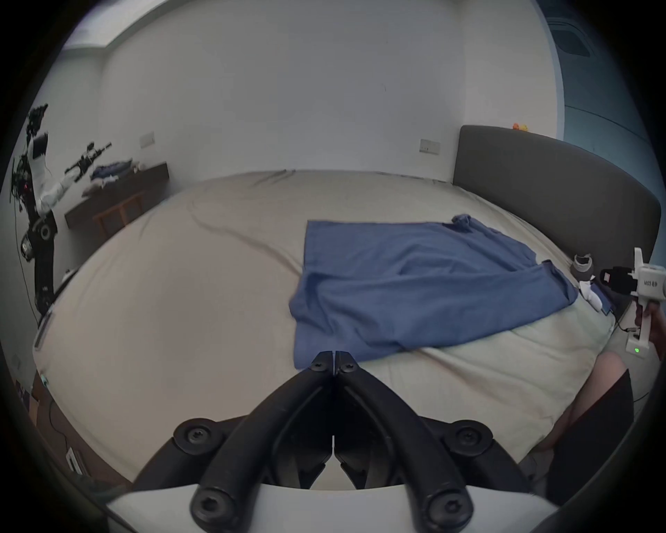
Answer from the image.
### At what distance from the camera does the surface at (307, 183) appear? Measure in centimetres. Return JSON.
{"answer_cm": 89.5}

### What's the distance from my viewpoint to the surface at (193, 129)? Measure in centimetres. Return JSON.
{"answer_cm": 92.7}

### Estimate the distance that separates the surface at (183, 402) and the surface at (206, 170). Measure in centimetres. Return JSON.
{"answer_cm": 150.3}

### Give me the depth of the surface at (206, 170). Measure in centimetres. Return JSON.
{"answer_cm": 112.7}

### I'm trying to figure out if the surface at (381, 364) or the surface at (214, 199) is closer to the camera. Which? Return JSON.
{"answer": "surface at (381, 364)"}

